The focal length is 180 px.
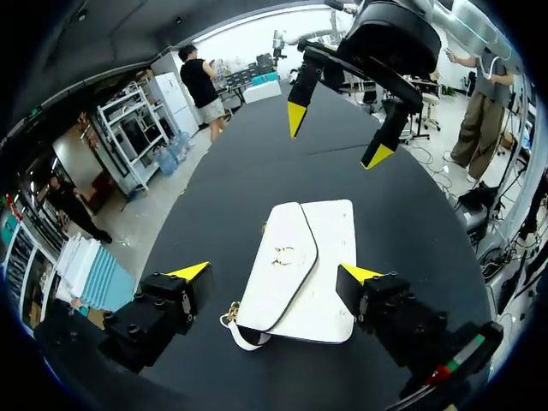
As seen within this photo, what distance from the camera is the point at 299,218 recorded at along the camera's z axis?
0.269m

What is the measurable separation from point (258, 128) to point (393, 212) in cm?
68.1

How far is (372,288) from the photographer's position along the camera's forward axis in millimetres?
67

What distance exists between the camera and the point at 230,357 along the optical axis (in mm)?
188

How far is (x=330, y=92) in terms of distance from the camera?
1.009 m

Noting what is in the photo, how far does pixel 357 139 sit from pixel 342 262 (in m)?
0.436

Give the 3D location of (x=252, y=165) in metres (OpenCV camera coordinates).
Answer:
(-0.065, -0.117, 0.542)

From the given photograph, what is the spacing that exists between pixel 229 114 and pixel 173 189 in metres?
3.293

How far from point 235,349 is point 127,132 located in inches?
151.65

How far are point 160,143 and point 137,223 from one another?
6.578 feet

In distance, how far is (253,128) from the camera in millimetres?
816

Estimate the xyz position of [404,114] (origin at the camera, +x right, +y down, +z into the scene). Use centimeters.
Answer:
(14.5, -10.0, 14.4)

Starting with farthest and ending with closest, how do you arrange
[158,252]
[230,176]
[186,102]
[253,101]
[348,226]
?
1. [186,102]
2. [253,101]
3. [230,176]
4. [158,252]
5. [348,226]

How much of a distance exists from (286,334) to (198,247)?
0.276 meters

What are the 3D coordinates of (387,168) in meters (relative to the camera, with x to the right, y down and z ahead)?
(0.273, -0.086, 0.368)

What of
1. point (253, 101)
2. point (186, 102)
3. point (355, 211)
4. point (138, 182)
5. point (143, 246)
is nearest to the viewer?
point (355, 211)

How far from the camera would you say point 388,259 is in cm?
23.2

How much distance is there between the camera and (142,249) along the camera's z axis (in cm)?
169.7

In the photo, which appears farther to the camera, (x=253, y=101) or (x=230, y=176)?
(x=253, y=101)

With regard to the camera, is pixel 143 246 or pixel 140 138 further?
pixel 140 138

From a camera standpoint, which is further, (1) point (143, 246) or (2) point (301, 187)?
(1) point (143, 246)

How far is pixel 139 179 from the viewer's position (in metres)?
2.546

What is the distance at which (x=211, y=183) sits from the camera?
0.538 m
